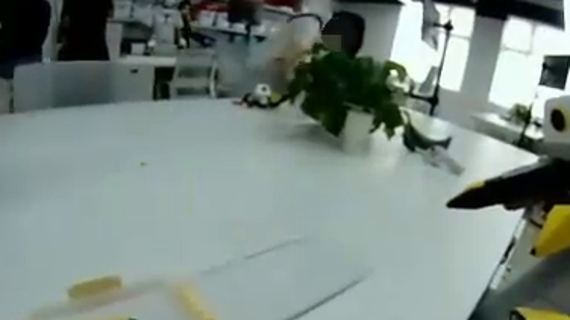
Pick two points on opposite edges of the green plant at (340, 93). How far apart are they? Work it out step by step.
True size ~ 32.0 cm
Endpoints: (289, 82), (399, 106)
Size in pixels = sqrt((399 - 289)**2 + (106 - 82)**2) = 113 px
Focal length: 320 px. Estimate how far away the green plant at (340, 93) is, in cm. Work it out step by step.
Depth = focal length * true size / size in pixels = 320 * 32.0 / 113 = 90.6 cm
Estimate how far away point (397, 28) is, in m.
5.497
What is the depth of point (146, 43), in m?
3.470
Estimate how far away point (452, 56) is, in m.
5.120
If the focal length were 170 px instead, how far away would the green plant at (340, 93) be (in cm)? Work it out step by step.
Depth = focal length * true size / size in pixels = 170 * 32.0 / 113 = 48.1 cm
